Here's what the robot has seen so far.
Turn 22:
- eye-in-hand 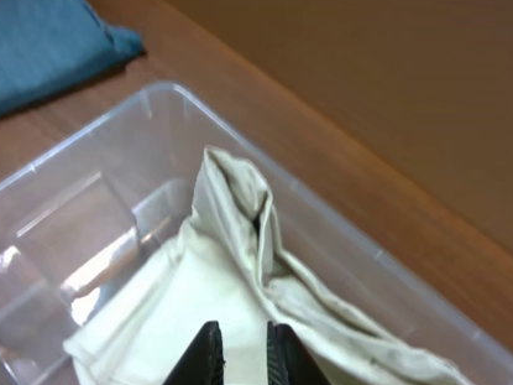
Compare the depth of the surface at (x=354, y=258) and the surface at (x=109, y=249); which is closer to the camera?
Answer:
surface at (x=354, y=258)
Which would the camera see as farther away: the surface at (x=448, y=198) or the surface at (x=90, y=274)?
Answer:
surface at (x=448, y=198)
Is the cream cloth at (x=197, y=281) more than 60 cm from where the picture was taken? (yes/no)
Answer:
no
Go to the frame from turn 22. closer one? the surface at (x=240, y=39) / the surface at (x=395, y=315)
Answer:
surface at (x=395, y=315)
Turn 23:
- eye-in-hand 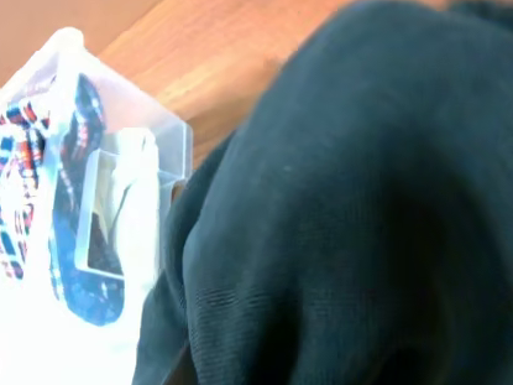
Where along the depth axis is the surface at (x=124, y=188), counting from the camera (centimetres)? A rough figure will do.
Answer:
32
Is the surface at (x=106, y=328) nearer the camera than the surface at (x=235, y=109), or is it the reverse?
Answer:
surface at (x=106, y=328)
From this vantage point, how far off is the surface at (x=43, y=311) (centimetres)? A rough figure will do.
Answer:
23
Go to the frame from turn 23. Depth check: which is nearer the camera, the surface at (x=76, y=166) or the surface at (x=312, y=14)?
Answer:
surface at (x=76, y=166)
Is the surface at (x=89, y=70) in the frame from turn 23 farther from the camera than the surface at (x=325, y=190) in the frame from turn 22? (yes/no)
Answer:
no
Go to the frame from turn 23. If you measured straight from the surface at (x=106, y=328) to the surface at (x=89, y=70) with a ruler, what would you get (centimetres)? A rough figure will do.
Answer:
19
